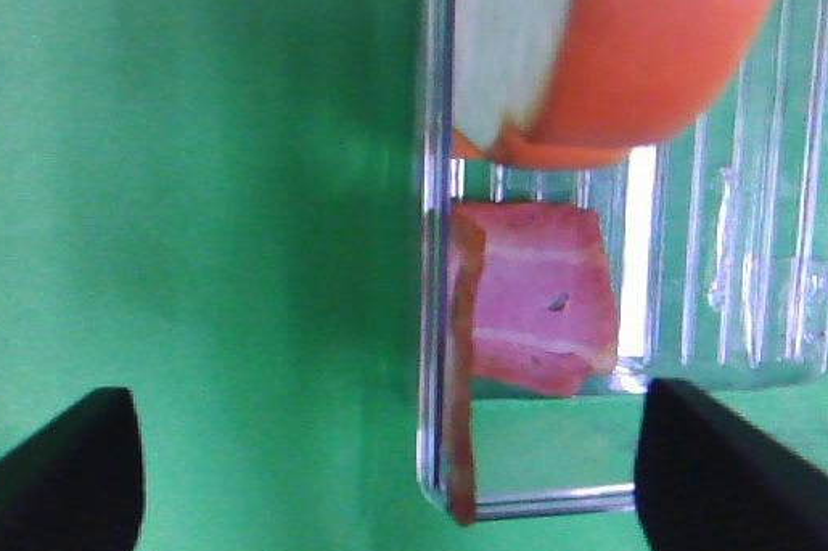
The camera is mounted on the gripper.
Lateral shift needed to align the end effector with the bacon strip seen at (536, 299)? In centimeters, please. 4 centimeters right, roughly.
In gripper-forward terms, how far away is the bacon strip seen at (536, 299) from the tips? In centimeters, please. 8 centimeters or so.
